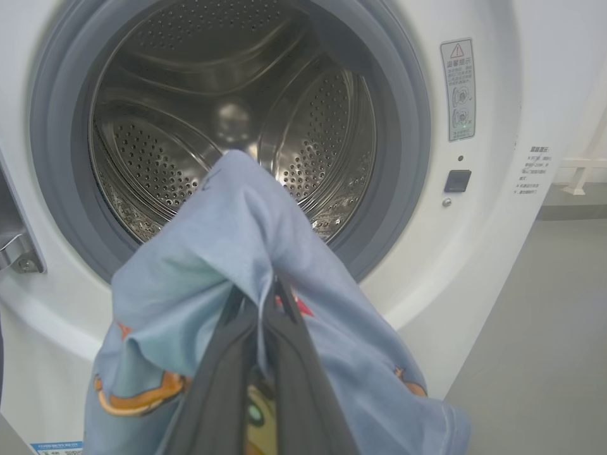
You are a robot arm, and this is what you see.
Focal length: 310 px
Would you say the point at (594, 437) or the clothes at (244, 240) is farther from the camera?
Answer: I'd go with the point at (594, 437).
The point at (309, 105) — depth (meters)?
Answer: Looks like 0.604 m.
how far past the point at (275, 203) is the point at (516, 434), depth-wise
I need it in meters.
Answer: 0.469 m more distance.
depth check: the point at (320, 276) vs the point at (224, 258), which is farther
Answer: The point at (320, 276) is more distant.
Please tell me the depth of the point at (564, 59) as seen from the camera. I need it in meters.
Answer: 0.264 m or so.
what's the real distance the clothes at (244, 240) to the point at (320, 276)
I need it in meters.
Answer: Just about 0.034 m.
